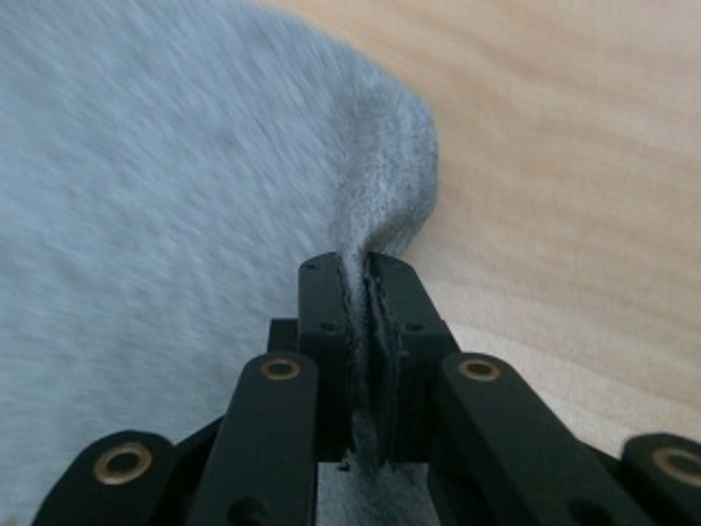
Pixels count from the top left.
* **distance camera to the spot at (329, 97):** 118 mm
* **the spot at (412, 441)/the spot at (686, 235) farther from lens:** the spot at (686, 235)
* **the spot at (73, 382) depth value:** 115 mm
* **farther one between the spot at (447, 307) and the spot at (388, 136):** the spot at (447, 307)
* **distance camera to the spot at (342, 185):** 108 mm
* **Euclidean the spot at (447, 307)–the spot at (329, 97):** 60 mm
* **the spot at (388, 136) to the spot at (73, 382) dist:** 98 mm
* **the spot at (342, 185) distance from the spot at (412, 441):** 57 mm
